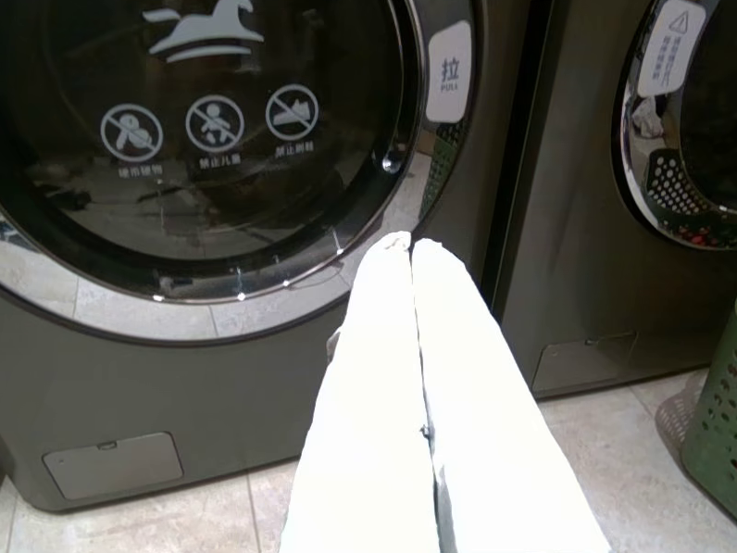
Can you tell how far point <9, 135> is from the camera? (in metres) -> About 0.518 m from the camera.
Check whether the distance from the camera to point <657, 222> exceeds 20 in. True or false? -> True
